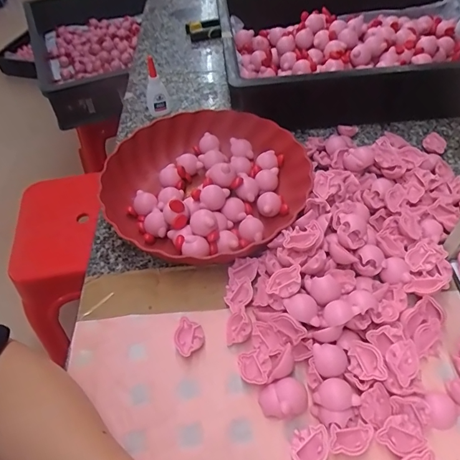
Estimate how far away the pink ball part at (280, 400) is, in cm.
32.8
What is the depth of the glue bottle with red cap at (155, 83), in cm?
59.9
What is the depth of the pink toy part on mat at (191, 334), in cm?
36.9
